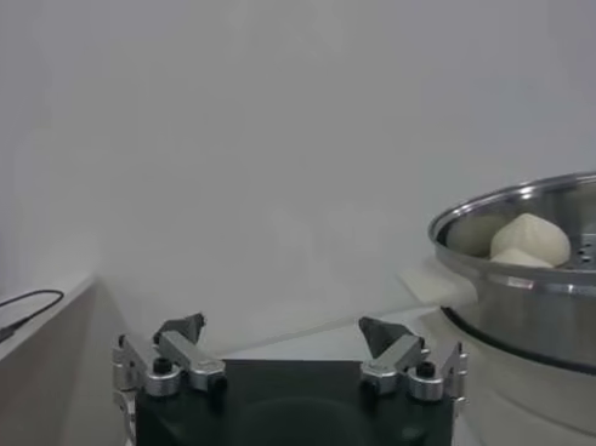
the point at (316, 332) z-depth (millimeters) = 695
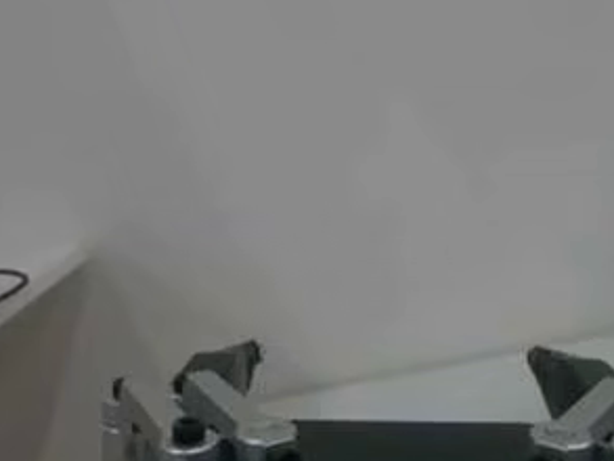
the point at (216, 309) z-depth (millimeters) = 703
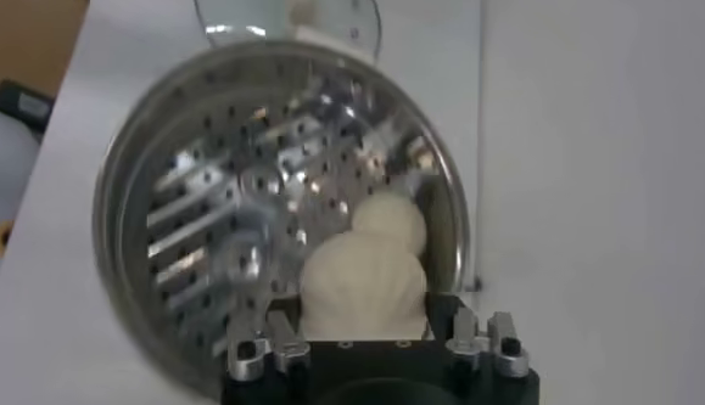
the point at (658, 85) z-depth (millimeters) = 425
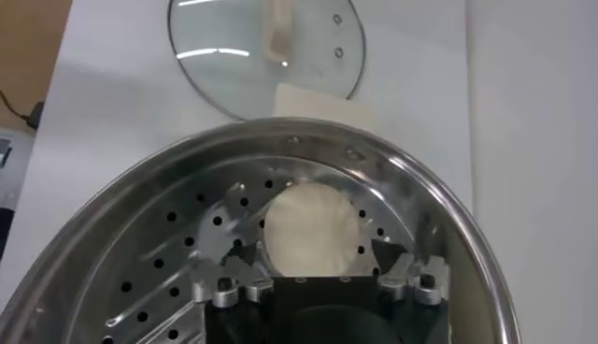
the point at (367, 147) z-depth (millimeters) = 206
